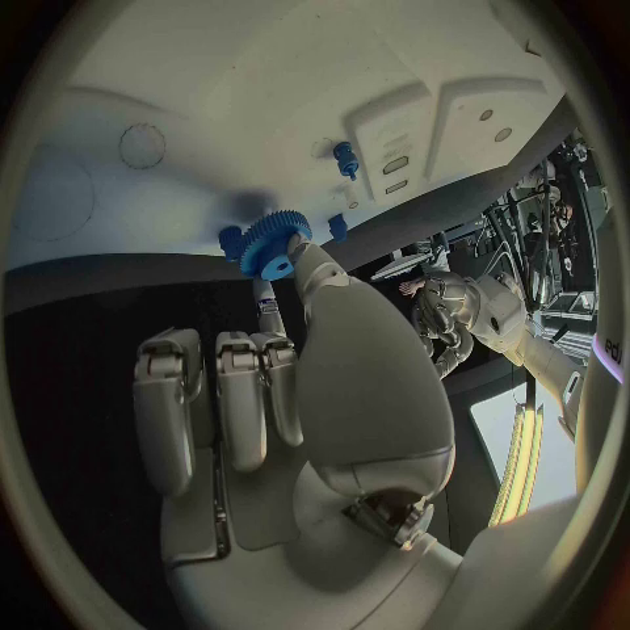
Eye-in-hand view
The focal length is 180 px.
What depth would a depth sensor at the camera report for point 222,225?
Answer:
about 13.2 centimetres
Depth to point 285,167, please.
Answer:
about 10.3 centimetres
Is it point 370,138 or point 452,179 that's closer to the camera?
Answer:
point 370,138
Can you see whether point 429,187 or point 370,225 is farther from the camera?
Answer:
point 370,225
